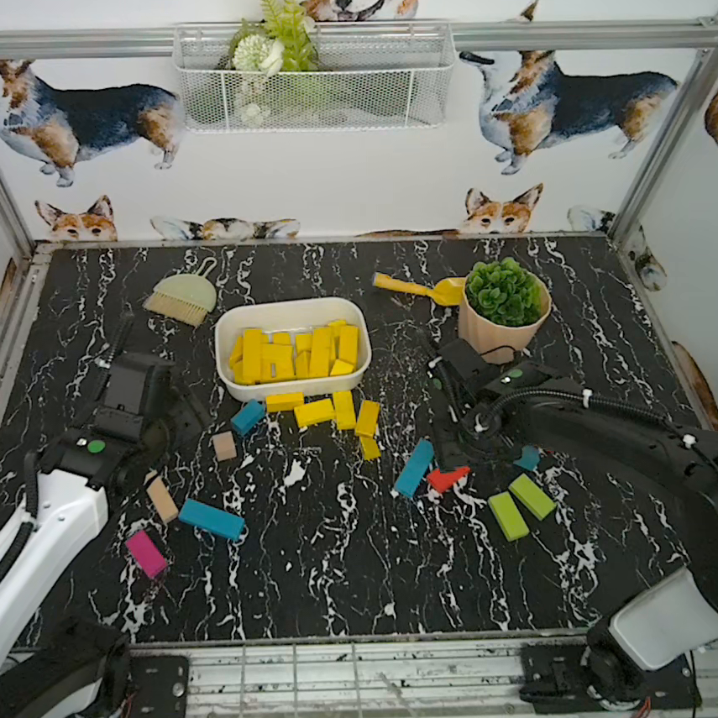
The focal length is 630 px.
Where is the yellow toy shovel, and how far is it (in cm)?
(447, 293), 115.8 cm
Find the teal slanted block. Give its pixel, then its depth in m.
(415, 465), 0.938 m
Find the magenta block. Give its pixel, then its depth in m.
(140, 546), 0.862 m
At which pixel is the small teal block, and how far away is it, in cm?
(249, 415), 97.6 cm
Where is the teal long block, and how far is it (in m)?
(217, 521), 0.879 m
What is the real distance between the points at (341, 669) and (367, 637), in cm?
4.9
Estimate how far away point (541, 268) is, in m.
1.203
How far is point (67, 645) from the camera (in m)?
0.639
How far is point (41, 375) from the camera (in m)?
1.049
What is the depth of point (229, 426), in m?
0.973
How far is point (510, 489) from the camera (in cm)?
90.8
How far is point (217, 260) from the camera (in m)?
1.210
